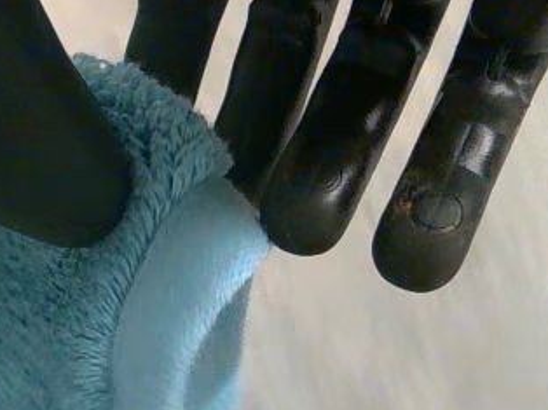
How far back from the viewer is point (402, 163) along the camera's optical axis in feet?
1.929

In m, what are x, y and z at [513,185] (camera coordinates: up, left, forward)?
(0.014, -0.197, 0.595)

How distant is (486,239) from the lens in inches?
23.87

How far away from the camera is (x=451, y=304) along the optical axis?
2.037 ft

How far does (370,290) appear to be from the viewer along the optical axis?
24.34 inches

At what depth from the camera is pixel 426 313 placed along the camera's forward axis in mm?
624

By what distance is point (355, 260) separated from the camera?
2.006 feet

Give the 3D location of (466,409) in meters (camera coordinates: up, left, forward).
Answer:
(-0.191, -0.179, 0.647)

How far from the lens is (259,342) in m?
0.630

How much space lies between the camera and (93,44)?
567 mm

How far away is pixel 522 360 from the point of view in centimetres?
63.4
